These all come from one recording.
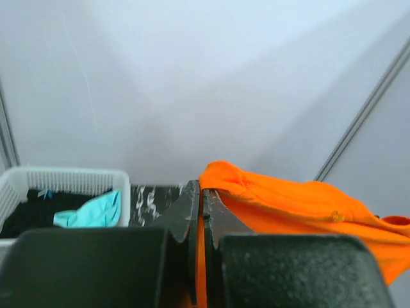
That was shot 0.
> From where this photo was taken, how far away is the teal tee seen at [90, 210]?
0.728 meters
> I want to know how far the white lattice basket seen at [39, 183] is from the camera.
0.766 meters
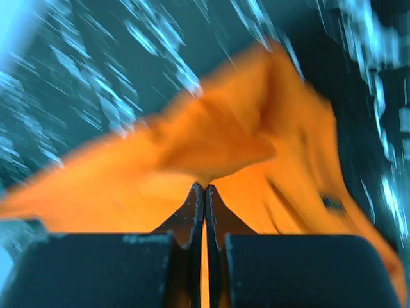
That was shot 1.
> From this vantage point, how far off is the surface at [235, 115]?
0.246 meters
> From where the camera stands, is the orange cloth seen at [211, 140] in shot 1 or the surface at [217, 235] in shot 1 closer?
the surface at [217, 235] in shot 1
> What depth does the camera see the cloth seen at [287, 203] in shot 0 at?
0.160 meters
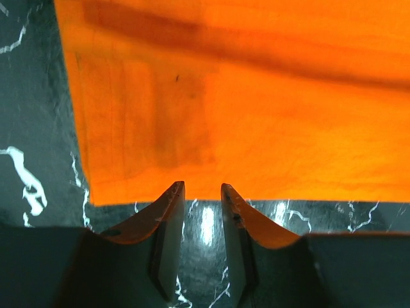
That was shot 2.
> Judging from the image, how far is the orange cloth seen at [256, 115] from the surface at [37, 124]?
0.129 meters
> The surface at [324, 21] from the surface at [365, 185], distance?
0.134 meters
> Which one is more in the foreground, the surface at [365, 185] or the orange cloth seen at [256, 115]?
the orange cloth seen at [256, 115]
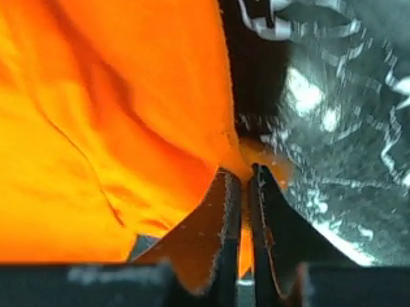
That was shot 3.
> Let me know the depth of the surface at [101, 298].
0.034 meters
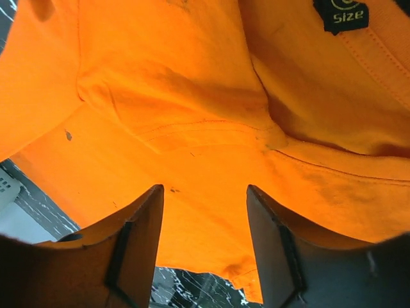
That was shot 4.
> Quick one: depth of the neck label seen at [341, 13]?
0.097 meters
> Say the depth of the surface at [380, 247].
0.039 meters
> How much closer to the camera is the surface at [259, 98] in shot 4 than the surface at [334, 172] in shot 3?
0.078 meters
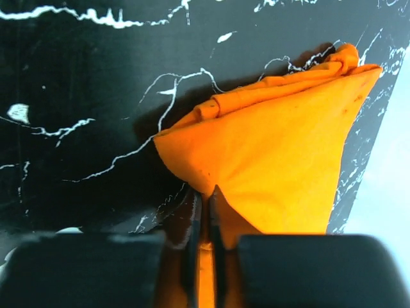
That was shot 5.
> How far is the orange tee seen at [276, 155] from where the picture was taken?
0.166 meters
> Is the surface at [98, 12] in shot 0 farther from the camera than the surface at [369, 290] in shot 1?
yes
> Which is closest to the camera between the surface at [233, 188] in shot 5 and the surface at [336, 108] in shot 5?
the surface at [233, 188] in shot 5
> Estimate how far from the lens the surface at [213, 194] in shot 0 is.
0.122 meters
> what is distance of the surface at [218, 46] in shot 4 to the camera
0.139 meters
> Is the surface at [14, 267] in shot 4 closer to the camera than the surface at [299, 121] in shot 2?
yes
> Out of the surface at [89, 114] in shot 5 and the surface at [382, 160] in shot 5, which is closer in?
the surface at [89, 114] in shot 5
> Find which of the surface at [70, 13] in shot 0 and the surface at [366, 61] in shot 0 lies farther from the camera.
the surface at [366, 61] in shot 0
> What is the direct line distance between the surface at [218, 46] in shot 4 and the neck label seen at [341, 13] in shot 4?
0.063 meters
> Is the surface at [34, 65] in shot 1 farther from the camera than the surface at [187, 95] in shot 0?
no
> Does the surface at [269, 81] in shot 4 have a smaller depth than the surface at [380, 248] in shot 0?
yes
